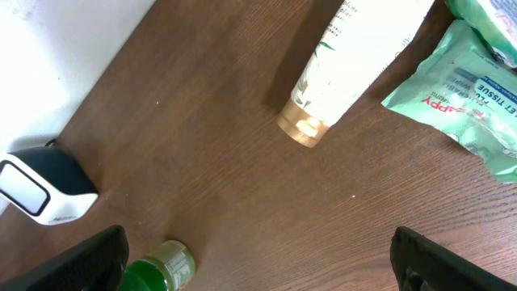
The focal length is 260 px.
How far and in which direction is the packet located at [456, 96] from the gripper's fingertips? Give it as x, y, z in centimeters using camera axes x right, y down, z forward. (15.0, -7.1, 9.8)
Using a camera-centered coordinate system with x right, y down, z forward, where is the green-lidded jar, in centimeters? (-11.5, 15.6, 32.1)
Give me the signed offset of the tube from the camera along each of the axes x right, y down, z forward, in centimeters. (9.4, -9.5, 20.8)
